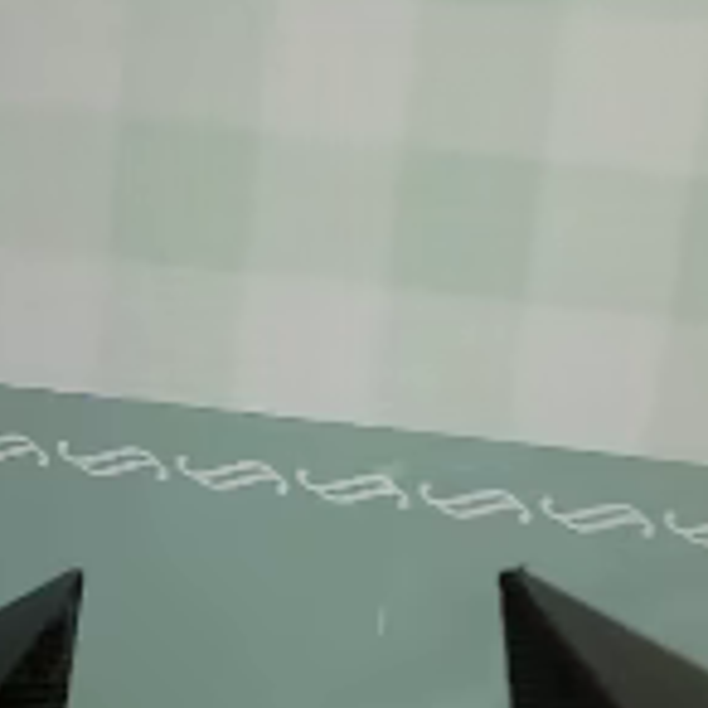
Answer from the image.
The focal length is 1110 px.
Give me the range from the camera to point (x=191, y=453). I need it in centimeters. Around 32.9 centimeters.
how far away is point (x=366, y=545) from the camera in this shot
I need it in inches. Around 13.1 inches.
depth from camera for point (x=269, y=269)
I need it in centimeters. Around 32.3 centimeters.
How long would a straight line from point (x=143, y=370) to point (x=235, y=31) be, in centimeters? Around 10.1 centimeters.
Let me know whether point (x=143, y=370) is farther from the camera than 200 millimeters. Yes.
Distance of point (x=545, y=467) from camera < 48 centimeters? Yes.
